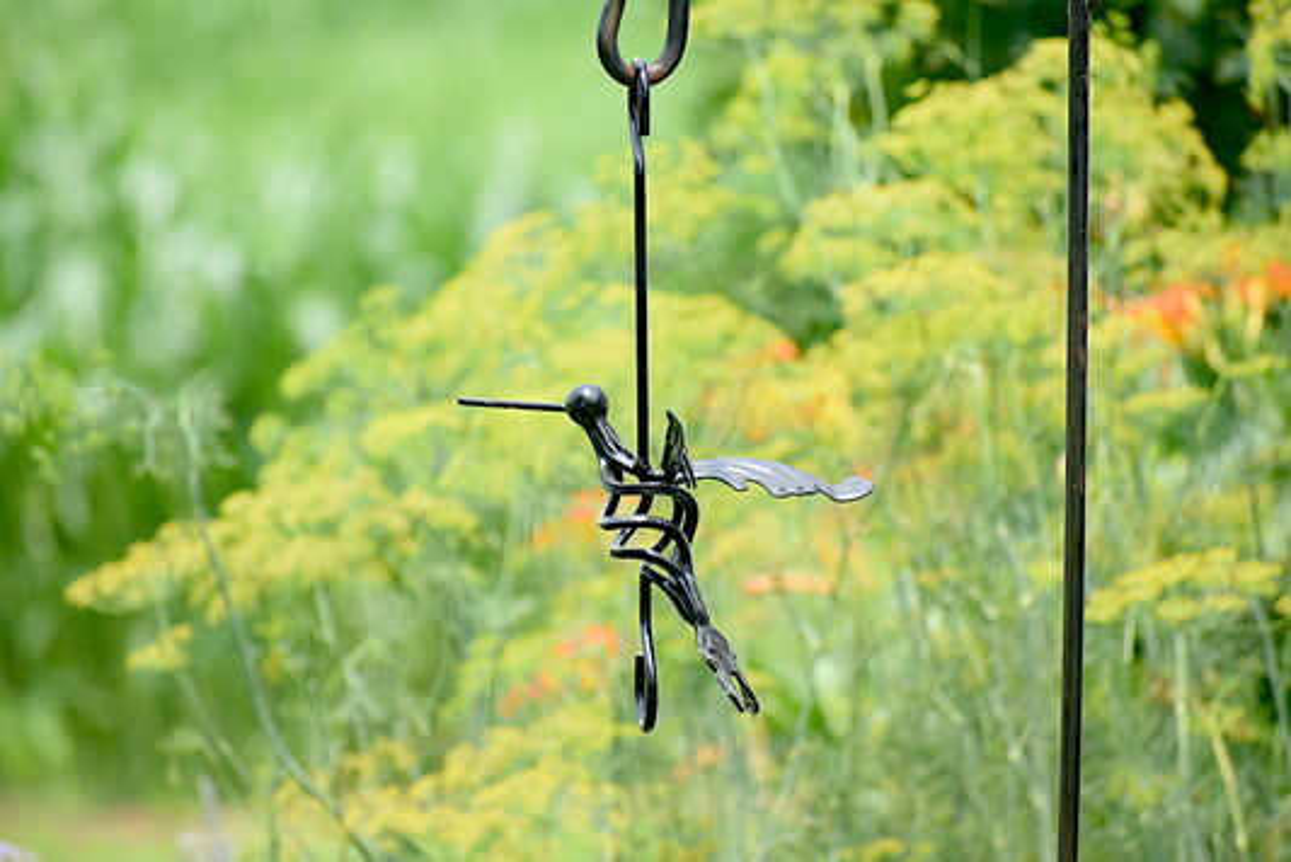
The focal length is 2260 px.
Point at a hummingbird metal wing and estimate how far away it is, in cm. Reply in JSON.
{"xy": [778, 478], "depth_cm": 81.3}
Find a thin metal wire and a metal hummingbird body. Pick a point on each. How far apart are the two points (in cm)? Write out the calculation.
Thin metal wire: pixel (643, 267), depth ≈ 83.8 cm
Metal hummingbird body: pixel (674, 529), depth ≈ 83.3 cm
Difference in the image plane ≈ 9.7 cm
Depth difference = 83.8 − 83.3 = 0.5 cm
Total distance = √(difference in the image plane² + depth difference²) = √(9.7² + 0.5²) = 9.7 cm
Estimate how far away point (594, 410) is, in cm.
84.6
